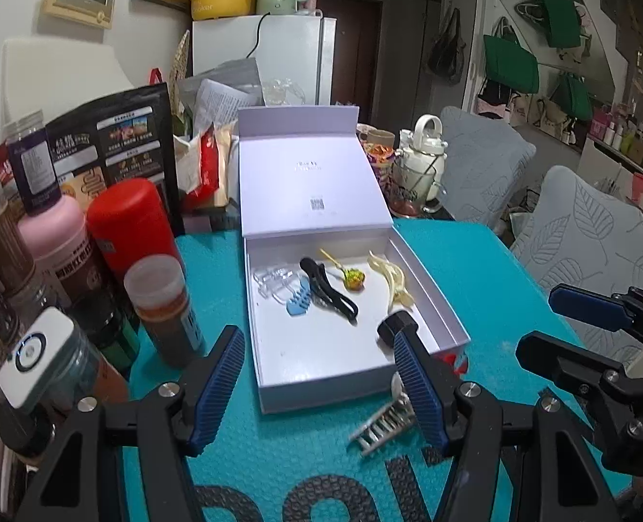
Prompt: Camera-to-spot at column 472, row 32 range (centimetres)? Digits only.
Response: 134.5

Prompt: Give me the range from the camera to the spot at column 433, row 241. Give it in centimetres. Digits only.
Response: 50.2

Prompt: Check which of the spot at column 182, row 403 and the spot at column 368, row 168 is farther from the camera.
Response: spot at column 368, row 168

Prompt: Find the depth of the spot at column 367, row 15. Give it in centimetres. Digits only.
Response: 276.1

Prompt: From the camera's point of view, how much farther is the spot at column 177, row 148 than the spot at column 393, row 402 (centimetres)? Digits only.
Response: 19.6

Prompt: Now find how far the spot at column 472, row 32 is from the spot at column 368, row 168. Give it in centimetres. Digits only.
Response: 187.0

